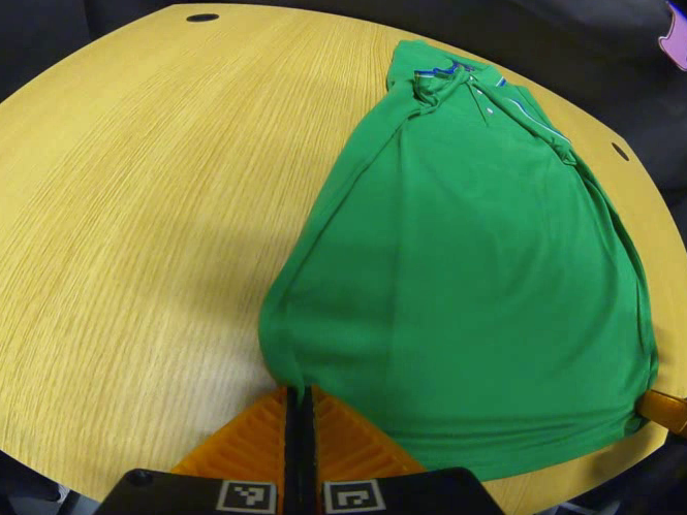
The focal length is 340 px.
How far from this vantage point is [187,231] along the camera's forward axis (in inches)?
6.42

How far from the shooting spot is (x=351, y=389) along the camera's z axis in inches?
5.60

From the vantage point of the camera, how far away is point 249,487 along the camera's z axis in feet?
0.205

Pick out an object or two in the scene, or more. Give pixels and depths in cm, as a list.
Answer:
- wooden table (76, 224): 14.6 cm
- green polo shirt (469, 265): 18.9 cm

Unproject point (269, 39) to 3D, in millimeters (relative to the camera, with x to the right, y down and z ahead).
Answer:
(-80, -304, 314)

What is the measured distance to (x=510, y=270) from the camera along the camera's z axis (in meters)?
0.195

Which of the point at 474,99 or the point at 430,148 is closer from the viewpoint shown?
the point at 430,148

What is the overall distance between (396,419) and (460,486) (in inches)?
3.10

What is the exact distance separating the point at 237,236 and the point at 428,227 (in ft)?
0.367

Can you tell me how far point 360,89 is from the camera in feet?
0.910

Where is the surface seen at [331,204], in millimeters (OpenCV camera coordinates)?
(-7, -35, 189)

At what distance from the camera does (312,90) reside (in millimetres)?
259

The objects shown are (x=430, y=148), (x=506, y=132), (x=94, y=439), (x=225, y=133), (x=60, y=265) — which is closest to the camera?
(x=94, y=439)

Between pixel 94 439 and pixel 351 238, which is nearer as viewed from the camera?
pixel 94 439

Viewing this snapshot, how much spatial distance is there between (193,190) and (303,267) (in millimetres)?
86

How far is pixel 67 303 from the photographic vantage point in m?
0.124

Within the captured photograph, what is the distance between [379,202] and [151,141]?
0.164 meters

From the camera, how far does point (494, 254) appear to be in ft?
0.652
